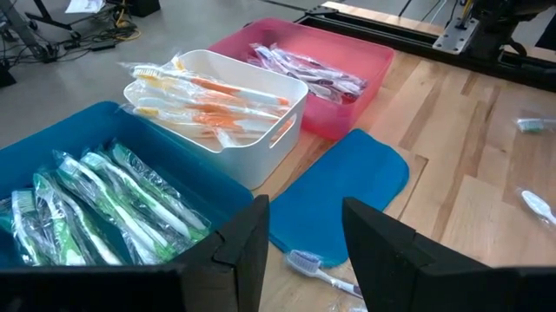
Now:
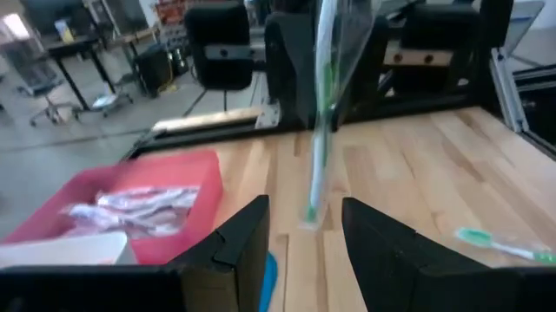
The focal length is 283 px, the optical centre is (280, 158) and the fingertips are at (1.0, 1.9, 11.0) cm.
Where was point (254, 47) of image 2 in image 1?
out of view
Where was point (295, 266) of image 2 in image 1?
[425, 185]
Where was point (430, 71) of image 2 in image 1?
out of view
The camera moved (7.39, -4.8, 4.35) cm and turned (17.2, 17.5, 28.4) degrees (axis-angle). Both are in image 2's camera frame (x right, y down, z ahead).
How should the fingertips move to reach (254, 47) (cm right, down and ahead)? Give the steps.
In image 1: out of view, so can't triangulate
Depth by eye ≈ 19.5 cm
Right of the camera ≈ -1.8 cm
Down from the camera ≈ -7.8 cm
From the fingertips = (right, down, depth) − fingertips = (-1.8, -7.8, 19.5) − (1.0, 1.9, 11.0) = (-2.8, -9.7, 8.5) cm
Would closing now pinch that exact spot? no
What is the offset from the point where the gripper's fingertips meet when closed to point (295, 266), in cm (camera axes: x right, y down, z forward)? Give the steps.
In image 1: (425, 185)
Lens distortion: small
Corrected for the turn = (425, 185) rotated by (-17.2, -17.5, -28.4) degrees = (350, 216)
Shift in x = 350 − 295 = 55 px
Pixels from centre = 350 − 280 = 70 px
Depth = (focal length × move right − pixels from centre × move ahead) ÷ shift = (283 × 7.39 − 70 × 4.35) ÷ 55 = (2091.37 − 304.5) ÷ 55 = 1786.87 ÷ 55 = 32.5 cm
Right of the camera = (x − centre x) × depth ÷ focal length = (295 − 280) × 32.5 ÷ 283 = 1.7 cm
Down from the camera = (y − centre y) × depth ÷ focal length = (266 − 158) × 32.5 ÷ 283 = 12.4 cm
From the fingertips = (right, down, depth) − fingertips = (1.7, 12.4, 32.5) − (1.0, 1.9, 11.0) = (0.7, 10.5, 21.5) cm
Would closing now pinch that exact spot? no
